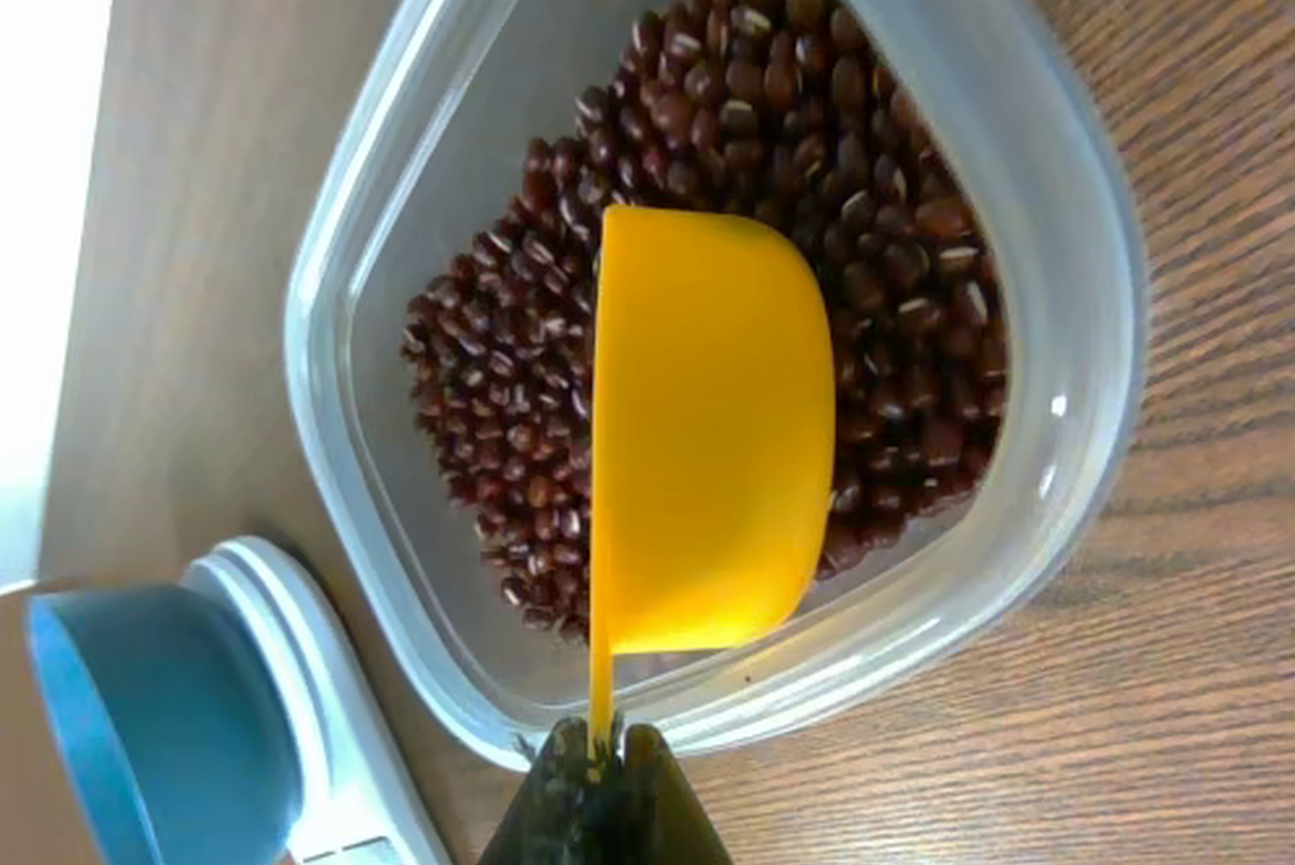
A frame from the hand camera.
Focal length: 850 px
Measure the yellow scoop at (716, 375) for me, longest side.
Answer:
6 cm
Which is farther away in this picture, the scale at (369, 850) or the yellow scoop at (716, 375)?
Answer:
The scale
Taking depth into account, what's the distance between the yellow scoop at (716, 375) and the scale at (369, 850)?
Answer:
36 cm
